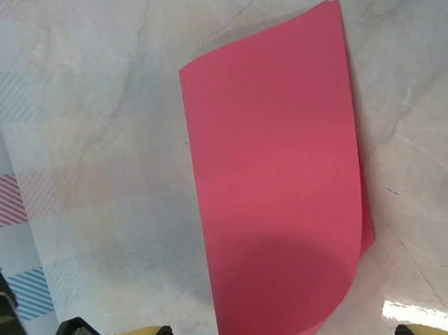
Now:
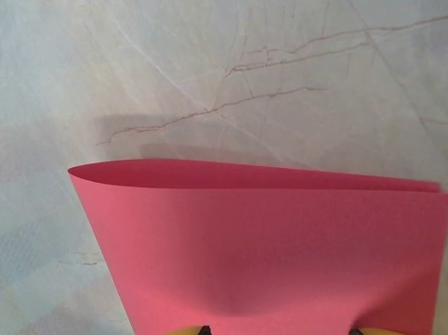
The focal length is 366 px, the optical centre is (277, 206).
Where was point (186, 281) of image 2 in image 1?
[235, 113]
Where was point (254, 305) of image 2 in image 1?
[269, 115]
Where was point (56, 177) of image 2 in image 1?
[174, 85]
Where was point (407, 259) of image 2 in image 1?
[335, 45]
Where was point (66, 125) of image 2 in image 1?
[183, 46]
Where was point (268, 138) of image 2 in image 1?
[273, 8]
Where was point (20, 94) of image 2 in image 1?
[163, 37]
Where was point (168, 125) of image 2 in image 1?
[230, 22]
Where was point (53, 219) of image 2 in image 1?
[170, 117]
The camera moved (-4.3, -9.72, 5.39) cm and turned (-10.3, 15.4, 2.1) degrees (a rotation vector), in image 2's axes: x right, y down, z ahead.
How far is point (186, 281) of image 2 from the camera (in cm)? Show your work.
Match in image 1: (235, 113)
Lens distortion: small
Without the rotation = (235, 113) rotated by (10.3, -15.4, -2.1) degrees = (117, 32)
Parallax in y = 32 - 281 = -249 px
Pixels from centre = 32 - 206 = -174 px
Depth = (focal length × move down - pixels from centre × move ahead) / parallax = (366 × (-9.72) - (-174) × 5.39) / (-249) = (-3557.52 - (-937.86)) / (-249) = -2619.66 / (-249) = 10.5 cm
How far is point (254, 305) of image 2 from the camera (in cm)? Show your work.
Match in image 1: (269, 115)
Lens distortion: small
Without the rotation = (269, 115) rotated by (10.3, -15.4, -2.1) degrees = (158, 37)
Parallax in y = 37 - 305 = -268 px
Pixels from centre = 37 - 206 = -169 px
Depth = (focal length × move down - pixels from centre × move ahead) / parallax = (366 × (-9.72) - (-169) × 5.39) / (-268) = (-3557.52 - (-910.91)) / (-268) = -2646.61 / (-268) = 9.9 cm
